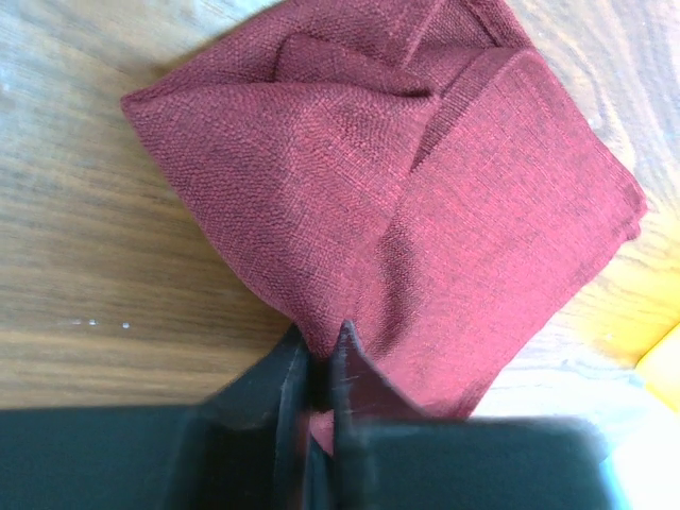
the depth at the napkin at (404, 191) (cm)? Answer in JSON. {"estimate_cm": 14.6}
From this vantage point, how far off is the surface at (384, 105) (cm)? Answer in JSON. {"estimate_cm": 11.6}
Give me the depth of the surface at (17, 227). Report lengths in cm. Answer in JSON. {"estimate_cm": 10.9}
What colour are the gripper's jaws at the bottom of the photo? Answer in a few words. Dark, nearly black
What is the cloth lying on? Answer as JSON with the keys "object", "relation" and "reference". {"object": "cloth", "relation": "on", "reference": "wood-grain table"}
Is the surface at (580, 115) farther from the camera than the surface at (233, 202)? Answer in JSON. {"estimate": true}
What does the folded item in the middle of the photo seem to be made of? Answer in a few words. Woven fabric
